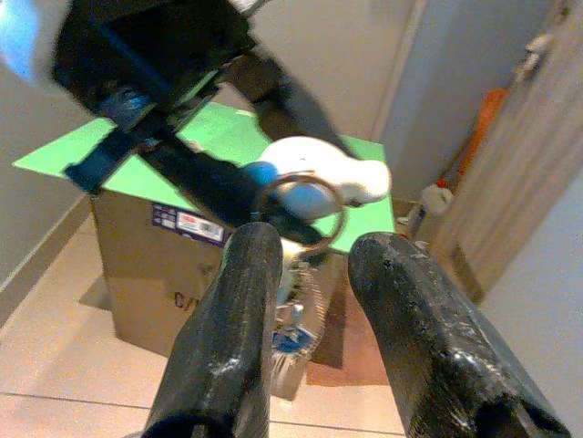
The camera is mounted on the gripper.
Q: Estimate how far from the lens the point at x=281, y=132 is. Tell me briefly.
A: Approximately 150 millimetres.
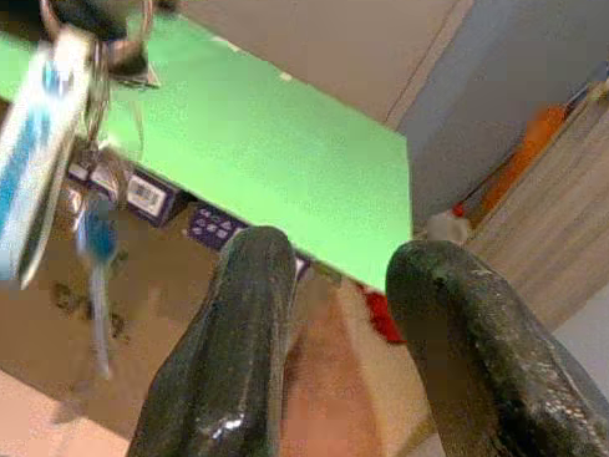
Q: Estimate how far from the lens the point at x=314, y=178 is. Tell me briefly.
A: Approximately 647 millimetres.
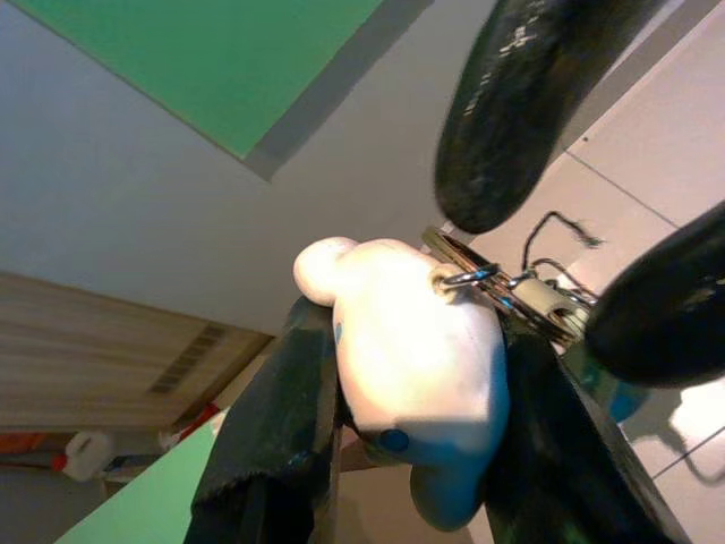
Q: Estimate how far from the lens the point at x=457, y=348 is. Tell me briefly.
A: Approximately 63 millimetres.
